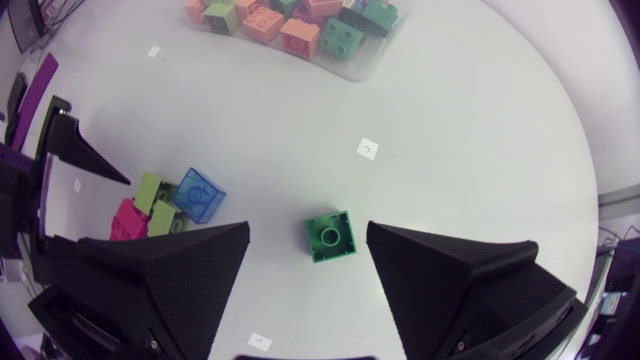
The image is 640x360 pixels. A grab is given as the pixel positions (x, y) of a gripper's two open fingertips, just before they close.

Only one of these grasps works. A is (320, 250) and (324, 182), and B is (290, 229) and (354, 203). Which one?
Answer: B

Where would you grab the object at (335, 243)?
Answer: [[293, 243], [361, 226]]

